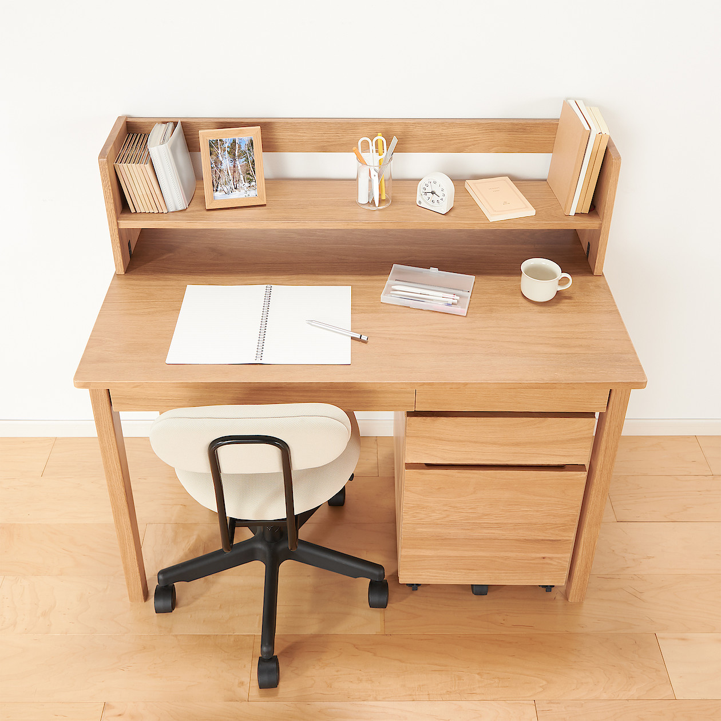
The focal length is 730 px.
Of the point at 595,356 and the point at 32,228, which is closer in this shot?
the point at 595,356

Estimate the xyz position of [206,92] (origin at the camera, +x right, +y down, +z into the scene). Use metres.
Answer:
(-0.38, -0.67, 1.82)

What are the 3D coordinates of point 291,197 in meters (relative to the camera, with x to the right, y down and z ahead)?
(-0.17, -0.41, 1.86)

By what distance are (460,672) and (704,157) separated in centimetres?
147

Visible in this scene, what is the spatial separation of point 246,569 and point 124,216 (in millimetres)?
1012

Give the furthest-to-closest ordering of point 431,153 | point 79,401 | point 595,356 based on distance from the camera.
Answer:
point 79,401 > point 431,153 > point 595,356

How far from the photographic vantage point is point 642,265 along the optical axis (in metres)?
2.14

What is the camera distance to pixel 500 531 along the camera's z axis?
5.99ft

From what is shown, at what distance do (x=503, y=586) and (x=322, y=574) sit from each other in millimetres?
508

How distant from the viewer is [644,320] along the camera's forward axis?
2.26m

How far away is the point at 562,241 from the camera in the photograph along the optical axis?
199 centimetres

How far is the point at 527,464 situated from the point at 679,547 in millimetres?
732

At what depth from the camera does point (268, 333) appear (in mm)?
1677

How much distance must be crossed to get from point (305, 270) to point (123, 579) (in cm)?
100

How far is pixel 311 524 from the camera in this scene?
220 cm

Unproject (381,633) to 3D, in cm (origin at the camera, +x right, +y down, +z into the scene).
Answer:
(5, 71, 191)

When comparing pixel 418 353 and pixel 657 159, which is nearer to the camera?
pixel 418 353

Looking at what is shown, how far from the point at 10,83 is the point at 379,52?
919 mm

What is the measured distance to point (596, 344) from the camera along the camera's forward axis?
165 cm

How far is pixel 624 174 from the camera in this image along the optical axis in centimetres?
197

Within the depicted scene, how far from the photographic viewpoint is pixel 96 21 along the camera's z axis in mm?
1729

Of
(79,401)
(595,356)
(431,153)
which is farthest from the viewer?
(79,401)

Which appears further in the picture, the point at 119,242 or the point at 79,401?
the point at 79,401
